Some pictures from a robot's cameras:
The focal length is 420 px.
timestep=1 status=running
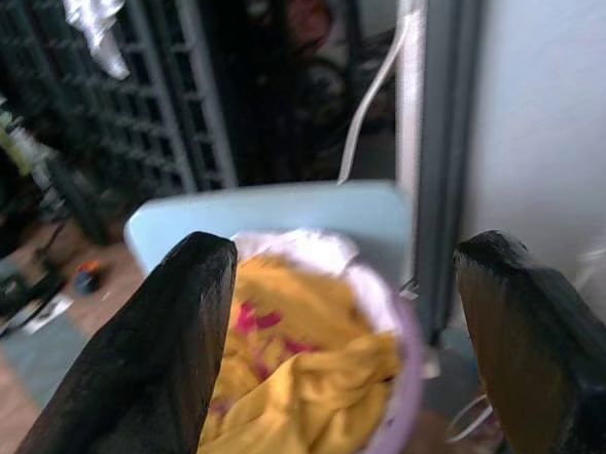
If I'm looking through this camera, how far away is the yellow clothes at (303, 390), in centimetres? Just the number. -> 32.7
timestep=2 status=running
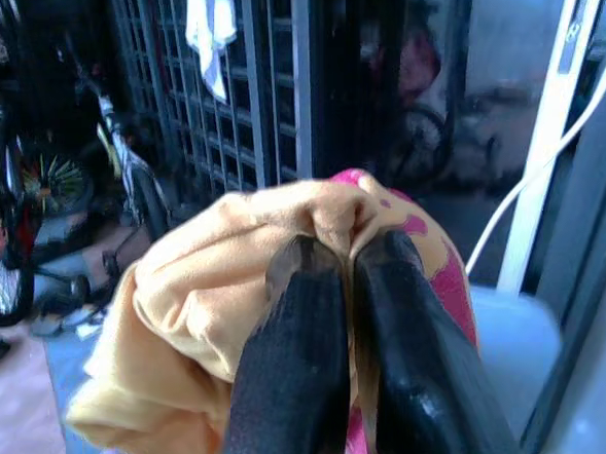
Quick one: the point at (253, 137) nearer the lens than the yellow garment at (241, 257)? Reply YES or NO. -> NO.
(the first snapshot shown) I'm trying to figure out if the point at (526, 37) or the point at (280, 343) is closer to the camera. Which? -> point at (280, 343)
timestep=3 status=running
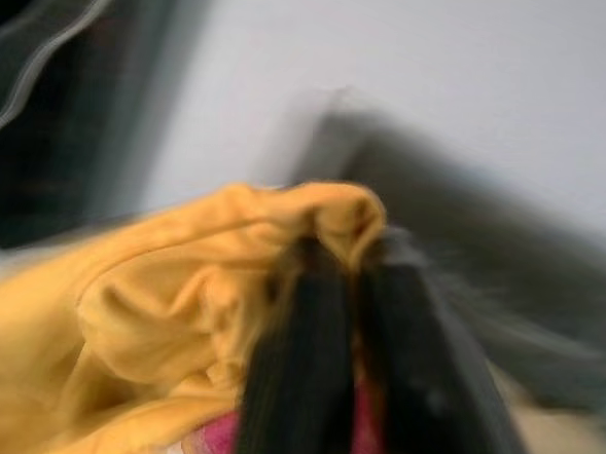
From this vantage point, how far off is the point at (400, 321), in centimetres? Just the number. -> 6.3
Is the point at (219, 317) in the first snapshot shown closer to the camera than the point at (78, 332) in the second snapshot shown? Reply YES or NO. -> YES.
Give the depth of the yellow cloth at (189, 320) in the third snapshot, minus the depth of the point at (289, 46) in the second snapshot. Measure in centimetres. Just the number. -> -93.3
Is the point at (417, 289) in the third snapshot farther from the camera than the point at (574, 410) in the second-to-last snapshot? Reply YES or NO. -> NO.
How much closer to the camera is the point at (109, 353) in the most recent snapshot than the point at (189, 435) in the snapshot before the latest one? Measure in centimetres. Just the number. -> 2.7
